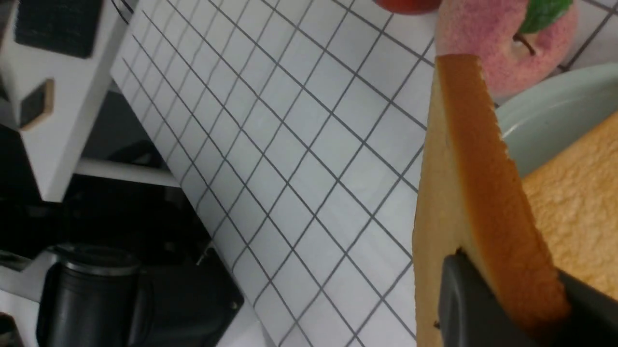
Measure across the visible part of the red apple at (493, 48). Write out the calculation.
Physical span ~ 7.5 cm
Edge pixels: (436, 48), (568, 48)
Span in the image = 568 - 436 = 132 px
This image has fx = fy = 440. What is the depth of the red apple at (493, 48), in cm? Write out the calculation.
Distance = focal length * physical span / span in the image = 440 * 7.5 / 132 = 25.0 cm
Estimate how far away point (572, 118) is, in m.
0.27
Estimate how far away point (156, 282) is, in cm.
38.9
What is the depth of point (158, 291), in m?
0.39
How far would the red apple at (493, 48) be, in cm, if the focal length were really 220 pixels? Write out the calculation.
Distance = focal length * physical span / span in the image = 220 * 7.5 / 132 = 12.5 cm
